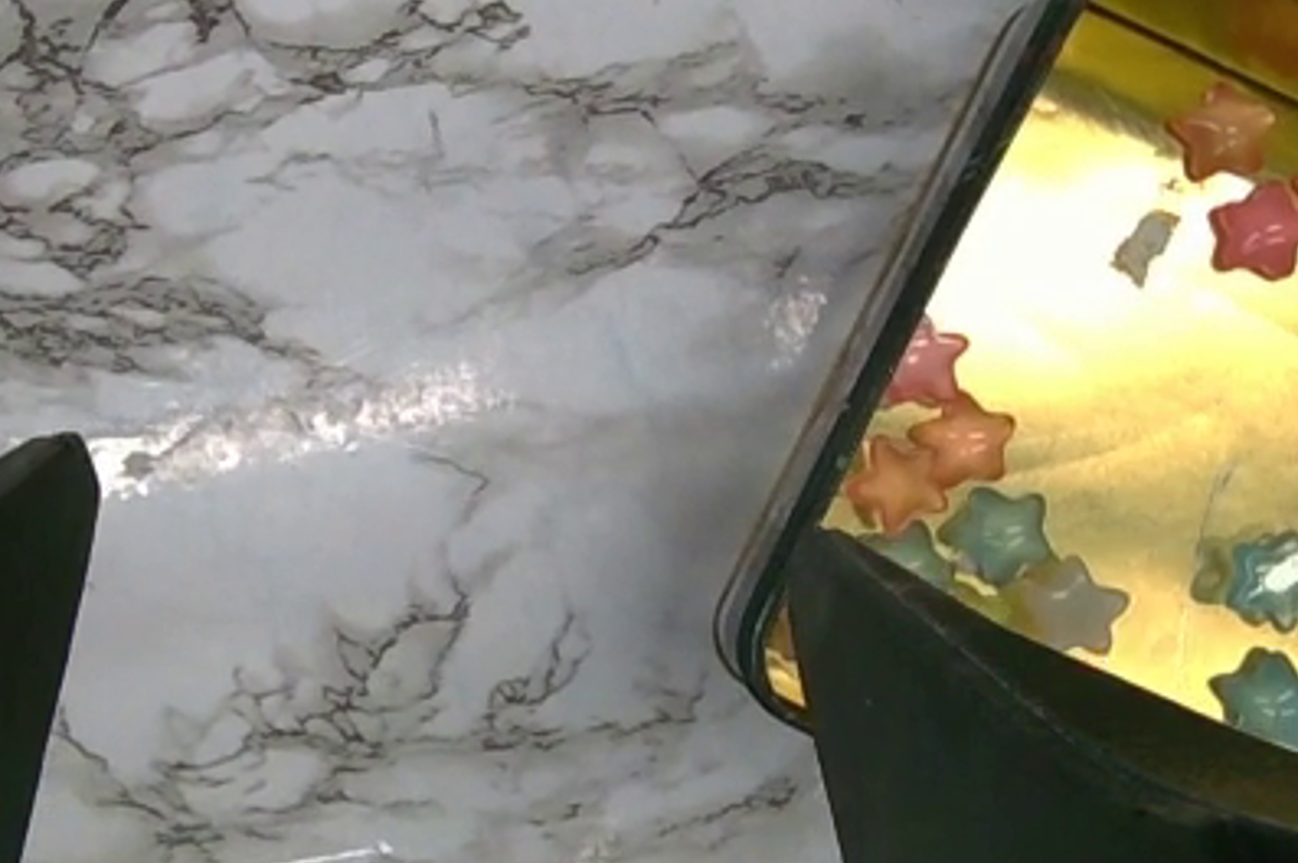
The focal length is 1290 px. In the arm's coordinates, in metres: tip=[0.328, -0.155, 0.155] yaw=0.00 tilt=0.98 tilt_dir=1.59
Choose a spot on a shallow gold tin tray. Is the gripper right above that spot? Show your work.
Shallow gold tin tray: pixel (1204, 410)
Where the gripper would land: (472, 550)
Offset right in the image ~ 0.160 m
Offset up in the image ~ 0.030 m
Image right, in the arm's axes = (cos(yaw), sin(yaw)) = (cos(0.00), sin(0.00)) = (1.000, 0.000)
Image up, in the arm's axes = (-sin(yaw), cos(yaw)) = (0.000, 1.000)
Move = offset right * image right + offset up * image up = 0.160 * (1.000, 0.000) + 0.030 * (0.000, 1.000) = (0.160, 0.030) m
Goal = tip + move = (0.328, -0.155) + (0.160, 0.030) = (0.488, -0.125) m
Length of the move = sqrt(0.160**2 + 0.030**2) = 0.163 m
Lined up (within 0.02 m)? 0.163 >= 0.02, so no
